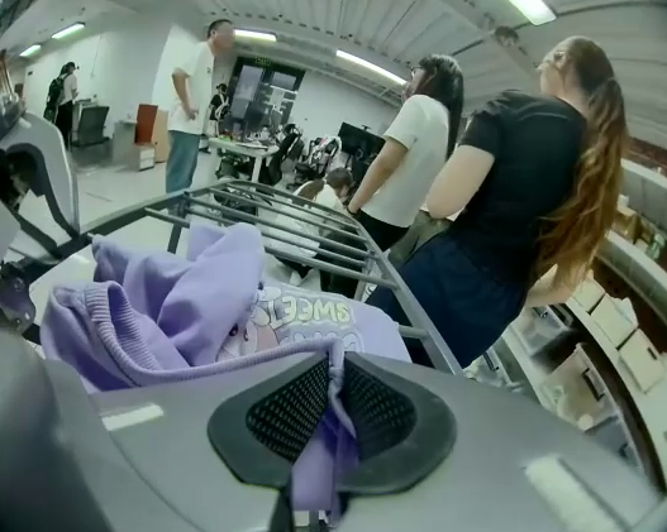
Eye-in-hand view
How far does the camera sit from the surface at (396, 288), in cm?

About 30.0 centimeters.

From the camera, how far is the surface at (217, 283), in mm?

Estimated at 149 millimeters.

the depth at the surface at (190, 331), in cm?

Its depth is about 12.9 centimeters.

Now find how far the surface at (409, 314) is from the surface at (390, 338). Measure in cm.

It's about 8.0 centimeters.

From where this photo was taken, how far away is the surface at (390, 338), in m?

Roughly 0.190 meters from the viewpoint.

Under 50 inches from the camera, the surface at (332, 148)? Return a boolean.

false

